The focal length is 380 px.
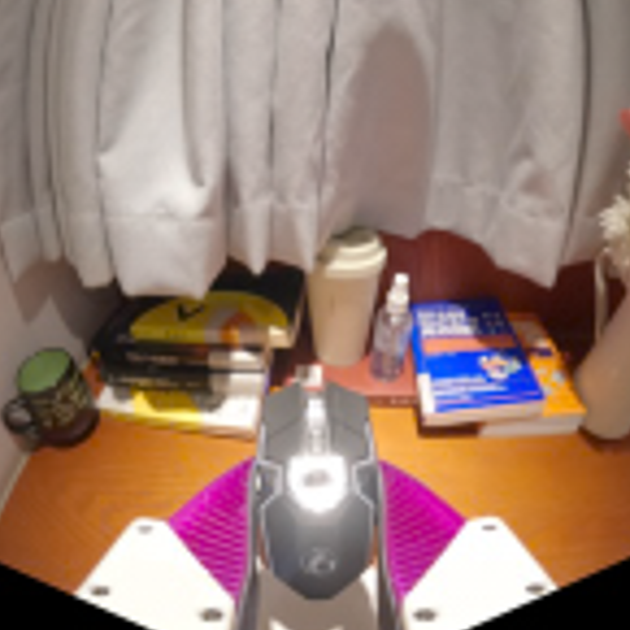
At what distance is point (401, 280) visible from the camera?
0.392 m

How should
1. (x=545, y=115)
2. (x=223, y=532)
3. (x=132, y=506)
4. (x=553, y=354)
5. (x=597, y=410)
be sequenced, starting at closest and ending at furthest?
(x=223, y=532) < (x=545, y=115) < (x=132, y=506) < (x=597, y=410) < (x=553, y=354)

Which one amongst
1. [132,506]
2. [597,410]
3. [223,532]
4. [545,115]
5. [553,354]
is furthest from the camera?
[553,354]

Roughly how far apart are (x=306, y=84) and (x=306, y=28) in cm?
5.0

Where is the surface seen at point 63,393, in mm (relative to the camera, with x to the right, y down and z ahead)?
(-283, 88, 353)

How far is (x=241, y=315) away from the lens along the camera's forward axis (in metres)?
0.457

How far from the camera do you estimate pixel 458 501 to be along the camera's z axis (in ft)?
1.112

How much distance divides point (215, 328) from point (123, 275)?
0.155 metres

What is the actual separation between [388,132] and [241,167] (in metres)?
0.149

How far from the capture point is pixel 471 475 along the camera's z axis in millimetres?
363

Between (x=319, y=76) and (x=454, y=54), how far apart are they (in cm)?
22.2

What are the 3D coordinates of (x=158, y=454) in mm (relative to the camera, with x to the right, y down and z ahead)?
(-180, 161, 393)

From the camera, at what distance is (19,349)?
36.6 centimetres

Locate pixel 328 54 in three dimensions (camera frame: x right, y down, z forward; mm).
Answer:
(11, -212, 256)

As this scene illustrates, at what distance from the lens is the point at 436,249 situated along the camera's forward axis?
1.663 feet

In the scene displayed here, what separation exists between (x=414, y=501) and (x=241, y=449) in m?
0.327

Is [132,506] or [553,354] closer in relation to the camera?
[132,506]

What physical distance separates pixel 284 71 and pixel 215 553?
30.5cm

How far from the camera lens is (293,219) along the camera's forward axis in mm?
321

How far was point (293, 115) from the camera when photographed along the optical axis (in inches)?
10.76

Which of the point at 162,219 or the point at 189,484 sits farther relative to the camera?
the point at 189,484

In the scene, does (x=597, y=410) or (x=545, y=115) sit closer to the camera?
(x=545, y=115)

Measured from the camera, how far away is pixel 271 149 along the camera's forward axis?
29.3 cm
